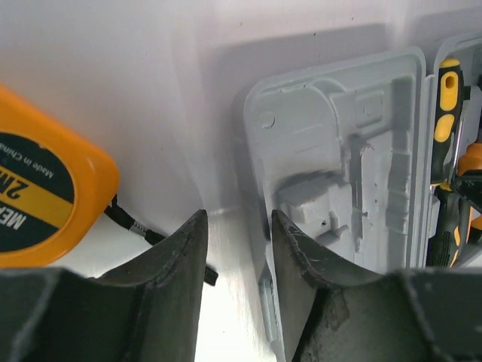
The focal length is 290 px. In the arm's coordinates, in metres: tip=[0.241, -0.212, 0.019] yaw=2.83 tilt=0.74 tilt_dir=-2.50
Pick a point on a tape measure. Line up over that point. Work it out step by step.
Tape measure: at (59, 181)
Going straight down, the gripper lands at: (229, 210)
Offset right in the picture ≈ -0.074 m
Offset up in the picture ≈ 0.033 m
Picture right, in the arm's axes = (cos(yaw), sin(yaw)) = (cos(2.83), sin(2.83)) = (-0.952, 0.307)
Picture up, in the arm's axes = (-sin(yaw), cos(yaw)) = (-0.307, -0.952)
Move = offset right × picture right + offset up × picture up = -0.074 × (-0.952, 0.307) + 0.033 × (-0.307, -0.952) = (0.060, -0.054) m
Goal = tip + move = (0.241, -0.212) + (0.060, -0.054) = (0.301, -0.266) m
Length of the move = √(0.060² + (-0.054)²) = 0.081 m
Already lined up (within 0.02 m)? 0.081 ≥ 0.02, so no
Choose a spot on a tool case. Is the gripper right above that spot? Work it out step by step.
Tool case: at (337, 139)
Going straight down, the gripper lands at: (229, 210)
Offset right in the picture ≈ 0.067 m
Offset up in the picture ≈ 0.034 m
Picture right, in the arm's axes = (cos(yaw), sin(yaw)) = (cos(2.83), sin(2.83)) = (-0.952, 0.307)
Picture up, in the arm's axes = (-sin(yaw), cos(yaw)) = (-0.307, -0.952)
Move = offset right × picture right + offset up × picture up = 0.067 × (-0.952, 0.307) + 0.034 × (-0.307, -0.952) = (-0.074, -0.012) m
Goal = tip + move = (0.241, -0.212) + (-0.074, -0.012) = (0.167, -0.224) m
Length of the move = √((-0.074)² + (-0.012)²) = 0.075 m
Lined up (within 0.02 m)? 0.075 ≥ 0.02, so no
